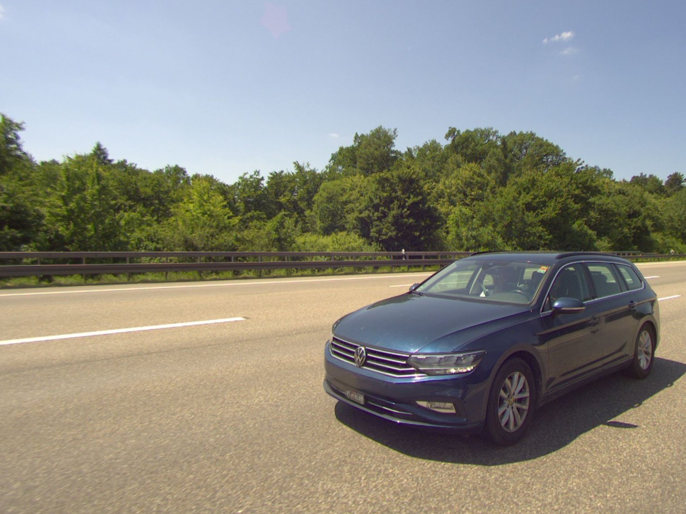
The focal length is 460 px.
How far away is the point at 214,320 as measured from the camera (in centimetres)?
899

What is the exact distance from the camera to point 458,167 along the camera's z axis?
60789mm

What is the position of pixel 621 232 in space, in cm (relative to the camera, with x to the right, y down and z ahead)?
(3417, -287, 5385)

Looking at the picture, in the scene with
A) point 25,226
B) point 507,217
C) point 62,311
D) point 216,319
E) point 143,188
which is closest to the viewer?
point 216,319

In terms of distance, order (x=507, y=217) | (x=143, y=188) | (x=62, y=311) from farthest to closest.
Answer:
(x=143, y=188), (x=507, y=217), (x=62, y=311)

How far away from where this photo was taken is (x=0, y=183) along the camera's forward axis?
20.4 metres

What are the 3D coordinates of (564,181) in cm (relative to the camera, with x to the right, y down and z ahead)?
(2488, -814, 4947)

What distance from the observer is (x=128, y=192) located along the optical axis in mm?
76188

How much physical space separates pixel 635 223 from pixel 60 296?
6497 centimetres

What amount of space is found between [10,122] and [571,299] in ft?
87.1

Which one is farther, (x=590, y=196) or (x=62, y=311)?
(x=590, y=196)

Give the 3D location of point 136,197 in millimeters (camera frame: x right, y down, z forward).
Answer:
(-33022, -9251, 75237)

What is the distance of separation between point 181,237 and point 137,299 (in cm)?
1182

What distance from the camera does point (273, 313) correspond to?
9871 mm

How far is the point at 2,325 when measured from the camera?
27.7 ft

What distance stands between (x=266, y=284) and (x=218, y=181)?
221 feet

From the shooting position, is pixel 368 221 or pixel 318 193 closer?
pixel 368 221

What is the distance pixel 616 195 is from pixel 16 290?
192ft

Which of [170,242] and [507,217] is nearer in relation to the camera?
[170,242]

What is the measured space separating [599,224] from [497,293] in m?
59.2

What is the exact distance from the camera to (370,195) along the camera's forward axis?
33095mm

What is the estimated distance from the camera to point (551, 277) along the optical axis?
4338 mm

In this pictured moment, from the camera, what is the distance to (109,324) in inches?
333
